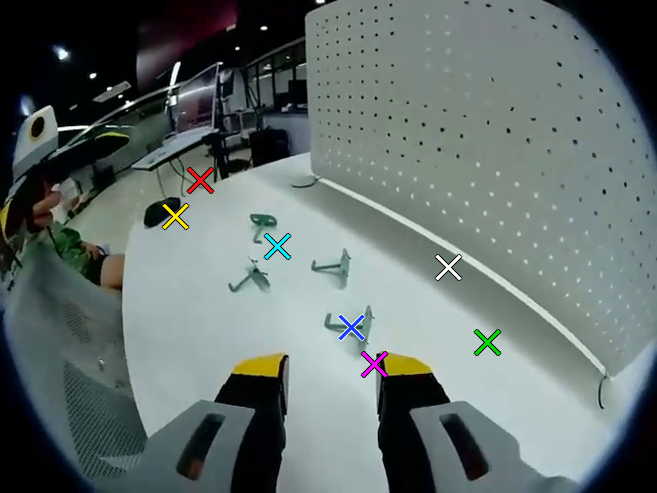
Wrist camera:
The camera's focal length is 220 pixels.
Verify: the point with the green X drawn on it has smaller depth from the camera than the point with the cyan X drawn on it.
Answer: Yep
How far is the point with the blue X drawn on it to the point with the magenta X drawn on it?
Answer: ~1.5 in
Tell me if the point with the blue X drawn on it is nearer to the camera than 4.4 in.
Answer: Nope
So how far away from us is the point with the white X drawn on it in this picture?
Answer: ~9.6 in
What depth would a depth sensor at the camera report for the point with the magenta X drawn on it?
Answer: ~6.4 in
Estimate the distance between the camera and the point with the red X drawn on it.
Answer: ~102.8 in
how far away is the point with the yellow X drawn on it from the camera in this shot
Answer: ~14.2 in
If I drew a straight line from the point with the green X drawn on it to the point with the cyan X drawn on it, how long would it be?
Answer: ~10.8 in
